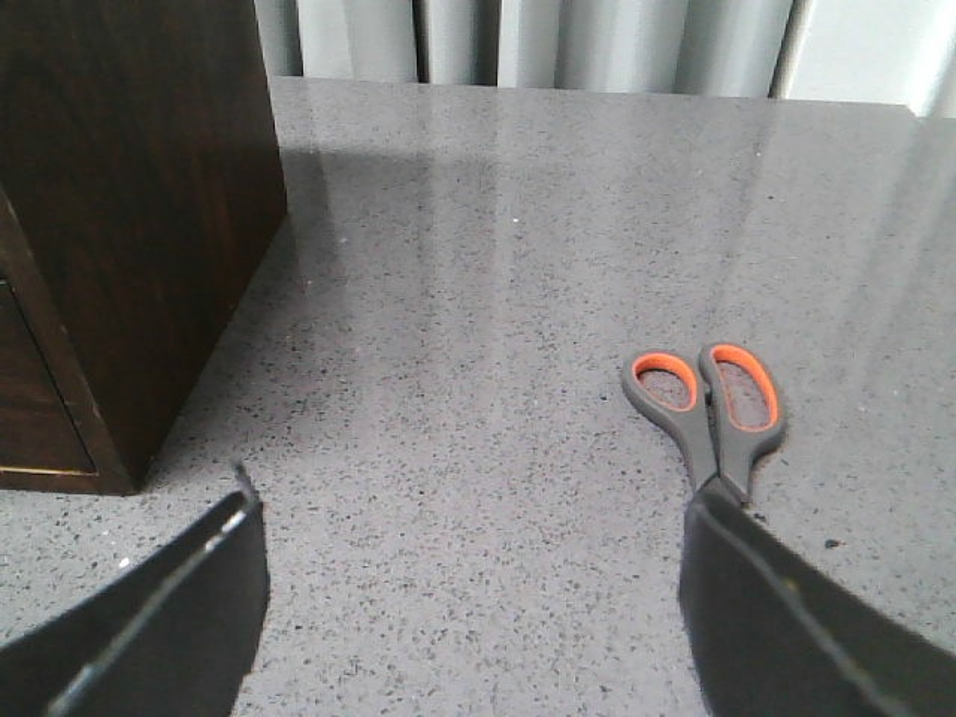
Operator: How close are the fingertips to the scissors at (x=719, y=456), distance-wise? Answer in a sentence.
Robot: Measured at the fingertips, my distance to the scissors at (x=719, y=456) is 0.244 metres.
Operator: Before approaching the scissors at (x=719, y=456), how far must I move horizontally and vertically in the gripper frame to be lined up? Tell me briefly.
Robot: Shift 0.110 metres right and 0.095 metres down.
